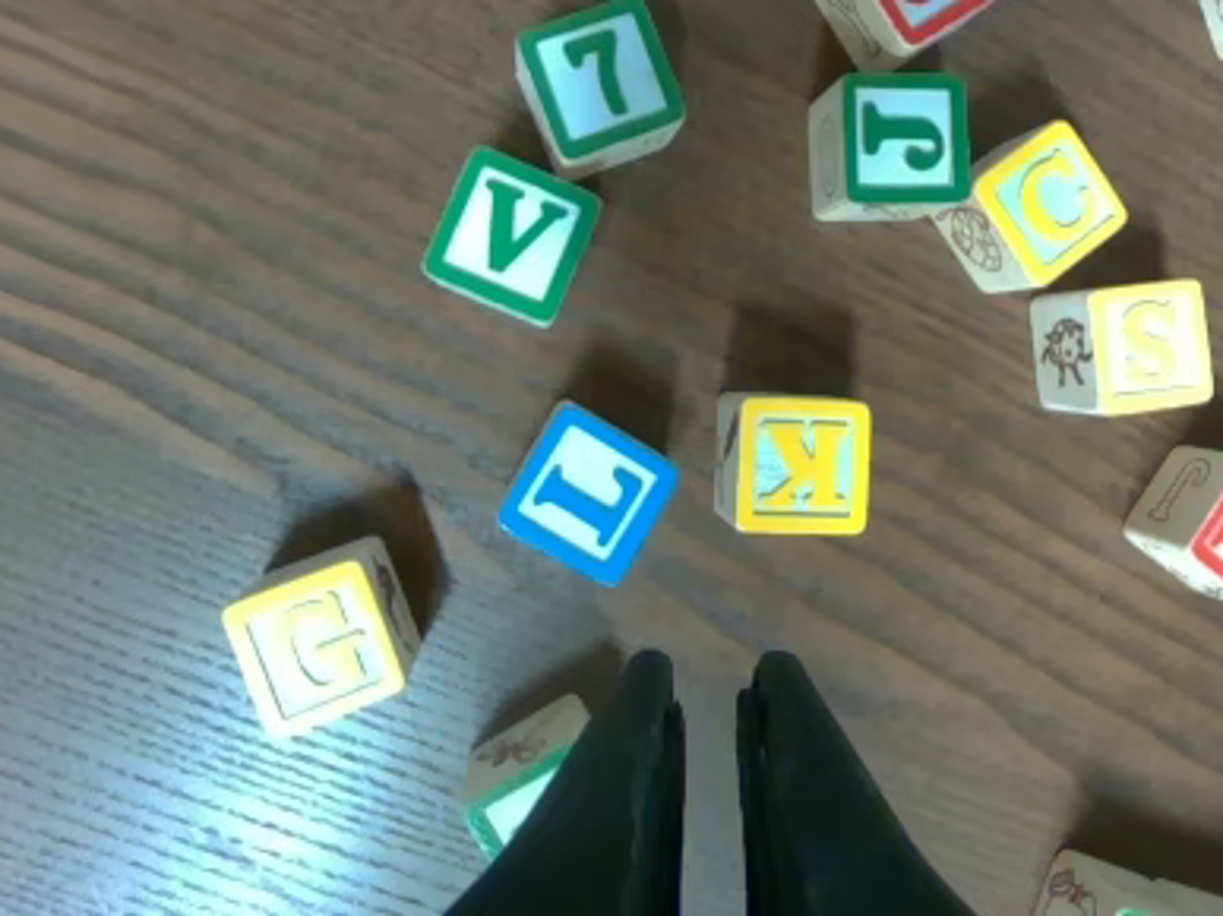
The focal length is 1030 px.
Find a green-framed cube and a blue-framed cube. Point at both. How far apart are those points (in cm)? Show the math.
Green-framed cube: at (602, 90), depth ≈ 22.3 cm
Blue-framed cube: at (592, 488), depth ≈ 22.2 cm
Difference across the image ≈ 8.6 cm
Depth difference = 22.3 - 22.2 = 0.1 cm
Straight-line distance = √(difference across the image² + depth difference²) = √(8.6² + 0.1²) = 8.6 cm
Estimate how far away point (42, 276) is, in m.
0.23
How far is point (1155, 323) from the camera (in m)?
0.24
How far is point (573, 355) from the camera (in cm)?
25.1
